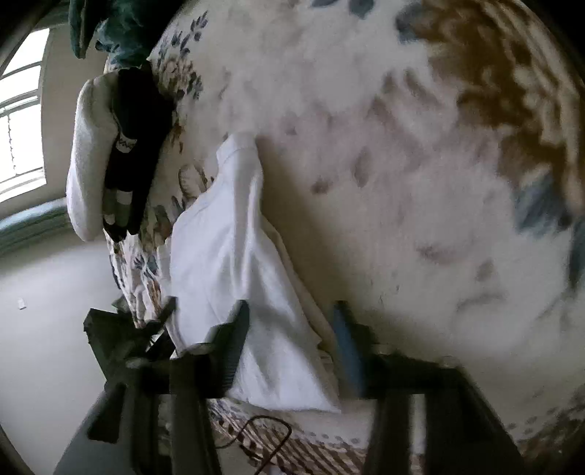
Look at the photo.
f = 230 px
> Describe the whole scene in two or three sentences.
A pale, rumpled piece of fabric lies on a light surface covered with a faded floral print. Blurry dark gripper fingers reach in from the bottom edge. White and black soft-looking items sit toward the upper left, and the view is strongly curved along the left side.
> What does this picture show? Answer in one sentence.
It shows a gripper's view of a pale, wrinkled cloth lying on a floral-patterned bed cover.
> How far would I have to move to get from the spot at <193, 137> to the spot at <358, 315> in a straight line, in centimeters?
24.4 centimeters
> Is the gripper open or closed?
It is open.
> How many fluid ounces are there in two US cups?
Two US cups equal 16 US fluid ounces.
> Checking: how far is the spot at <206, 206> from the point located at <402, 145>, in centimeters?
14.5 centimeters
